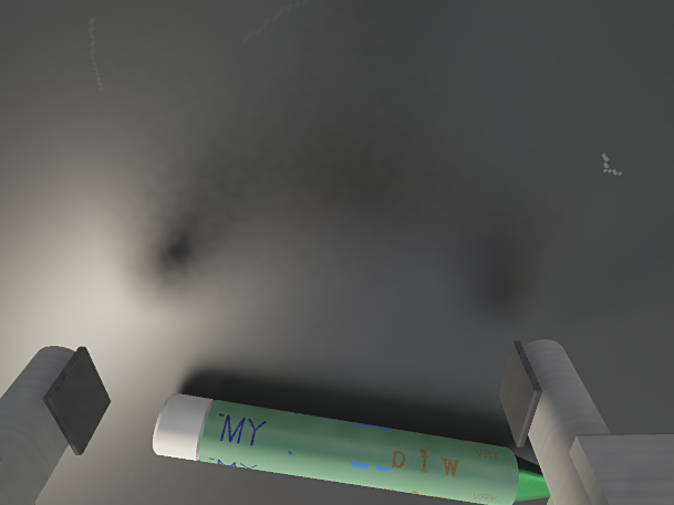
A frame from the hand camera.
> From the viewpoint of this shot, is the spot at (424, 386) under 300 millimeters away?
yes
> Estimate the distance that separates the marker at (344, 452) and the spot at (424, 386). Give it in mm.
30 millimeters
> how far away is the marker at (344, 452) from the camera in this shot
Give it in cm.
13.0 centimeters
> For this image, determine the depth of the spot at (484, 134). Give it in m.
0.092 meters
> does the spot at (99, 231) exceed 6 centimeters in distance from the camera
yes
